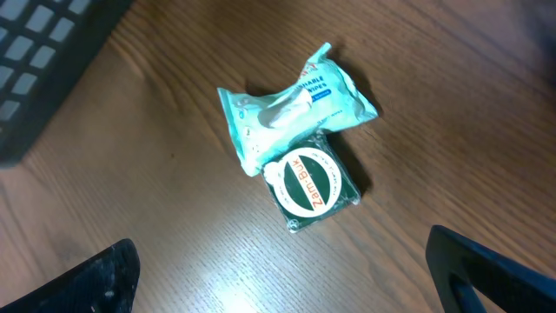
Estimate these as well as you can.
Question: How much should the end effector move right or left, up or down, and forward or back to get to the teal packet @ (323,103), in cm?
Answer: right: 3.6 cm, then up: 1.7 cm, then forward: 14.3 cm

